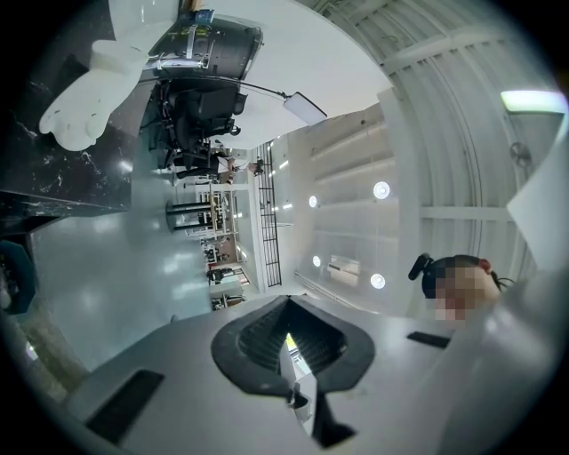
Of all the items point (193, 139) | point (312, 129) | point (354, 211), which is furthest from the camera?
point (312, 129)

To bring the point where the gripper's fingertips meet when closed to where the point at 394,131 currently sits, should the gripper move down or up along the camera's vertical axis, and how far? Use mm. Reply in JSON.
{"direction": "up", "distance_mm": 1135}

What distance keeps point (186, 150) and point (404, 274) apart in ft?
10.16

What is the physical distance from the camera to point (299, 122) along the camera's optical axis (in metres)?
2.73

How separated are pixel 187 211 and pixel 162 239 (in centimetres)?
61.8

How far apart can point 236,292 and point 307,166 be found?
7605 mm

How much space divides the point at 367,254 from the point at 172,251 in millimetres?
6127

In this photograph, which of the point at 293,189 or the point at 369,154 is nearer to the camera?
the point at 369,154

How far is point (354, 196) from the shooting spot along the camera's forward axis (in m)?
5.40

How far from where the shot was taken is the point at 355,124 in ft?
14.86

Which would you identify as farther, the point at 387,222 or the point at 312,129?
the point at 312,129

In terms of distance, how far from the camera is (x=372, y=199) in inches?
181.50

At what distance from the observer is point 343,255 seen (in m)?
6.04

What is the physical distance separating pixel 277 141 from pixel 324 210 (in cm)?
508.0

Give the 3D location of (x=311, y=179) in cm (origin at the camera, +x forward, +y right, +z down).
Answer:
(733.1, 136.6, -279.3)

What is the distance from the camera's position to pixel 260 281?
653.3cm

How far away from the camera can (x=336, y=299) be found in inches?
205.72

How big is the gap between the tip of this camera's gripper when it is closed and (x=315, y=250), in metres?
7.77

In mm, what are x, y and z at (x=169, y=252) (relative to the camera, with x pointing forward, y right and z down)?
(1722, -1889, 385)

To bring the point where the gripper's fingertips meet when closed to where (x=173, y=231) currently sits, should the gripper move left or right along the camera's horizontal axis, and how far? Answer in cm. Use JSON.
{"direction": "left", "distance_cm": 209.5}

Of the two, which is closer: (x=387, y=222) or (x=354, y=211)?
(x=387, y=222)

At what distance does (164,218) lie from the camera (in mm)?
1624

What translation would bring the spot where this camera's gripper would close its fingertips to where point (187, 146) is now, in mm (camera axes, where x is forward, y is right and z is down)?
(1133, -1218, -1052)

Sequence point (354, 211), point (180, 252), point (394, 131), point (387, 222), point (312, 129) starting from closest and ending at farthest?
point (394, 131), point (180, 252), point (387, 222), point (354, 211), point (312, 129)

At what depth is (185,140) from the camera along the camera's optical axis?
114.3 centimetres

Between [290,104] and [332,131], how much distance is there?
620.0 centimetres

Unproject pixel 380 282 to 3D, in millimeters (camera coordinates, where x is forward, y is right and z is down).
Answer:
(3879, 3189, 1829)
